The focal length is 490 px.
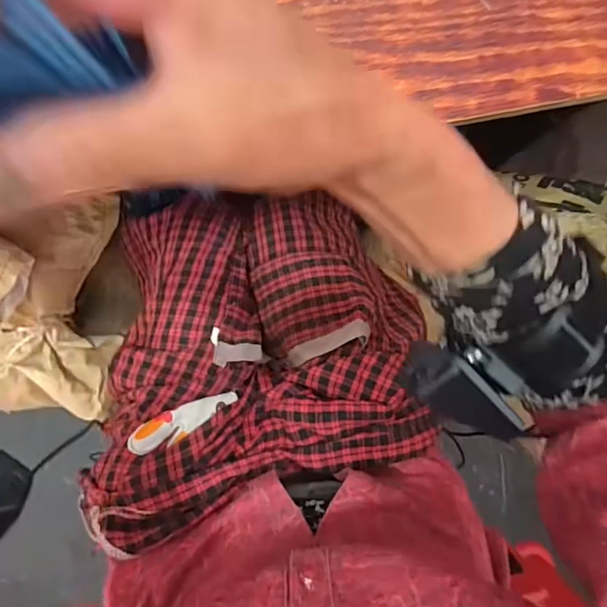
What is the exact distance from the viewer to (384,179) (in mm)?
169

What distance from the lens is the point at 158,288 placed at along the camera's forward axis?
0.55 meters

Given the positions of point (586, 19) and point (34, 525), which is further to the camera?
point (34, 525)

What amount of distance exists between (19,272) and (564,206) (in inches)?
29.96

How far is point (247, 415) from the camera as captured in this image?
0.51 meters

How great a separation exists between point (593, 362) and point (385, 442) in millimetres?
282

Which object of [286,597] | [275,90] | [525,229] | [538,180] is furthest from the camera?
[538,180]

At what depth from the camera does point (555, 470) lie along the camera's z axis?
0.26 m

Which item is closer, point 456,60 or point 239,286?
point 456,60

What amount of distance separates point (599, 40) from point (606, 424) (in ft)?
1.01

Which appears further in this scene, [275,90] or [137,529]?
[137,529]

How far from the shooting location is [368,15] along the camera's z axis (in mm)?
354

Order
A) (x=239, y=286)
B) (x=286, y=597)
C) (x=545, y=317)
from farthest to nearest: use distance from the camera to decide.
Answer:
(x=239, y=286) > (x=286, y=597) > (x=545, y=317)

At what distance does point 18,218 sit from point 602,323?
62.0 centimetres

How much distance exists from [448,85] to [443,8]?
0.07m

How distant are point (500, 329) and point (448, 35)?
0.833 ft

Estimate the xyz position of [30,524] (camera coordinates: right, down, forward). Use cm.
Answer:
(-58.2, 46.0, 106.4)

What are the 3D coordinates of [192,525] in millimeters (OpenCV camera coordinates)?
(-99, 193, 449)

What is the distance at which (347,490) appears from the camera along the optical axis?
1.403 feet

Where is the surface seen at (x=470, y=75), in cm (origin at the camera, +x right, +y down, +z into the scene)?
(12.6, -17.4, 35.6)

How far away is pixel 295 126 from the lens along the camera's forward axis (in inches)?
5.18

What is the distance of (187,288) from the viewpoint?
0.53m

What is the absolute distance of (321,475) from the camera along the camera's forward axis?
49.3cm
